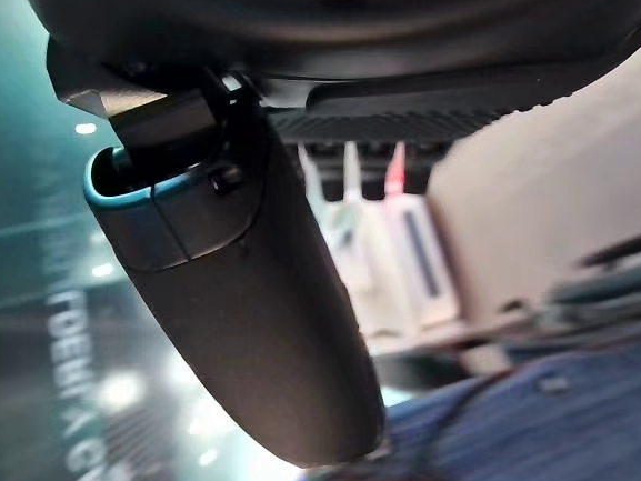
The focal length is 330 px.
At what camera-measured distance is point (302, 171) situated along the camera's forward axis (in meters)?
0.088

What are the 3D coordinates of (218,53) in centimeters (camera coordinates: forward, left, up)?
(4.9, 1.4, 2.7)

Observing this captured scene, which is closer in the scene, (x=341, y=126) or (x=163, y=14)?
(x=163, y=14)

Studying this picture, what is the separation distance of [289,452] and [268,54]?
0.088 meters

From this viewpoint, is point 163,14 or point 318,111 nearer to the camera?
point 163,14

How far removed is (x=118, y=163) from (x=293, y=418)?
0.219ft

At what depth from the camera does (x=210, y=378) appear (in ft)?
0.244

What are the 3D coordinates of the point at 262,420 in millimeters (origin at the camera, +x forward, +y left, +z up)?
(80, 14, -44)

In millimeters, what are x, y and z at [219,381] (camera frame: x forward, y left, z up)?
(75, 23, -32)

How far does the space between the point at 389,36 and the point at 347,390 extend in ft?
0.236

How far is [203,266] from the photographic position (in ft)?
0.202

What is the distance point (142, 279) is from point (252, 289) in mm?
20

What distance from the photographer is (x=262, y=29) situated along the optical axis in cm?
4.5

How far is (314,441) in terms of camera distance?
0.083 metres

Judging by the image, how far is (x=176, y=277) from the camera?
62 millimetres

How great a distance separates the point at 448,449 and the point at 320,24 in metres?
0.298

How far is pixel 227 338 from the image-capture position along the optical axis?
7.0 centimetres

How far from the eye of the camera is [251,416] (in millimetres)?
80

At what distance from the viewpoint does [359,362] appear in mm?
80

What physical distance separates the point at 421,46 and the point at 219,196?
0.125ft

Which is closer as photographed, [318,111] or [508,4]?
[508,4]
